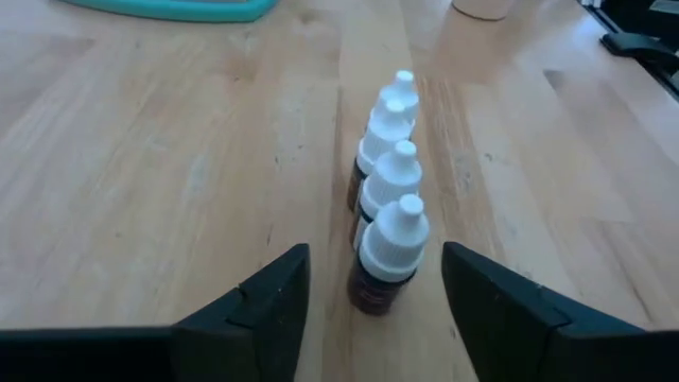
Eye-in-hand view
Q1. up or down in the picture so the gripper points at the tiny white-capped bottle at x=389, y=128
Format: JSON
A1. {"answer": "up"}

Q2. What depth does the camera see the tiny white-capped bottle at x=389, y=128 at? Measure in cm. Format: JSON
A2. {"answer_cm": 11.4}

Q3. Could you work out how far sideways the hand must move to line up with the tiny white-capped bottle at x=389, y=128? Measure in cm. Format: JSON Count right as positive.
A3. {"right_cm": 0.6}

